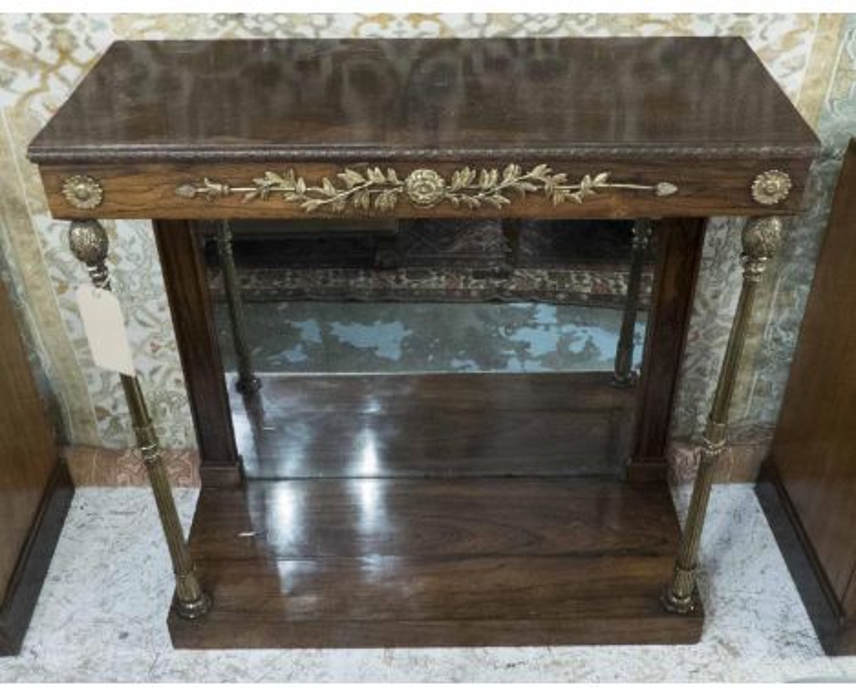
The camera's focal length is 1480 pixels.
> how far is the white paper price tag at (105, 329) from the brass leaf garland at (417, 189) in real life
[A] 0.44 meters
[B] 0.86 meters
[A] 0.44 meters
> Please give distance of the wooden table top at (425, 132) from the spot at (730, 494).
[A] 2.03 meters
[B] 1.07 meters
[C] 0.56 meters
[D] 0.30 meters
[B] 1.07 meters
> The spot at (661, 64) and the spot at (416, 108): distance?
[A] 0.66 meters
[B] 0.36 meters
[B] 0.36 meters
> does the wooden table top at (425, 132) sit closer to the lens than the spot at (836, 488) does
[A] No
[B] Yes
[B] Yes
